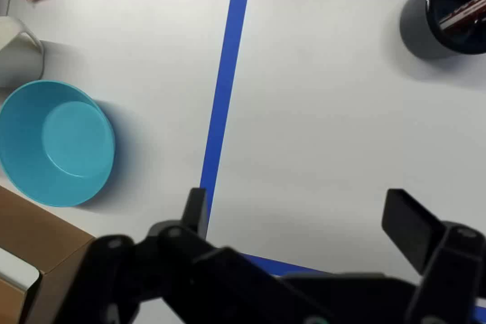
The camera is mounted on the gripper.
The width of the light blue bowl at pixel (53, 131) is 17.6 centimetres.
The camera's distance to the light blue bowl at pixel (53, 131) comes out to 50.6 centimetres.
